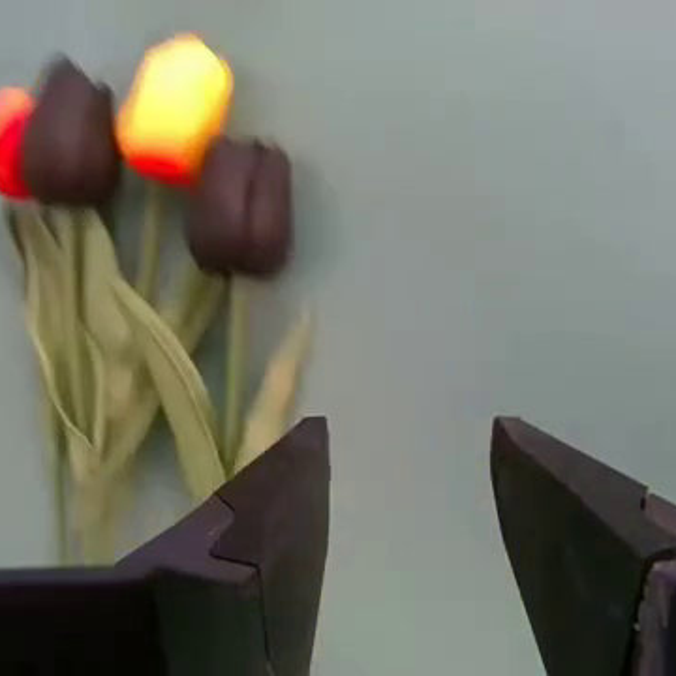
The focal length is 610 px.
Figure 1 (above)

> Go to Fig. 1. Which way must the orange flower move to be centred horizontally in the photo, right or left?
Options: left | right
right
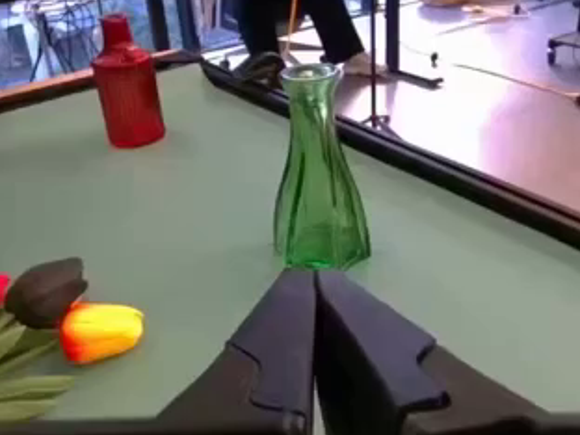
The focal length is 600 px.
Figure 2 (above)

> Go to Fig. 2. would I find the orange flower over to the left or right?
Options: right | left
left
